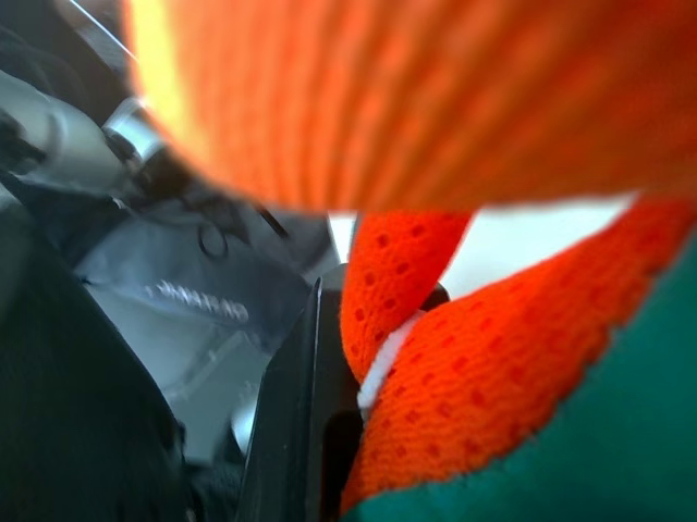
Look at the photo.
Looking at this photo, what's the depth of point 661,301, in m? ~0.041 meters
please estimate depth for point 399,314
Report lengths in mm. ~60 millimeters
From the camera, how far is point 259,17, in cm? ~4.8 centimeters
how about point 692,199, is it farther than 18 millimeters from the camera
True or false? true
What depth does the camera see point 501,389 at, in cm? ~4.9 centimeters
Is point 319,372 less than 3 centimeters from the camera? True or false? false
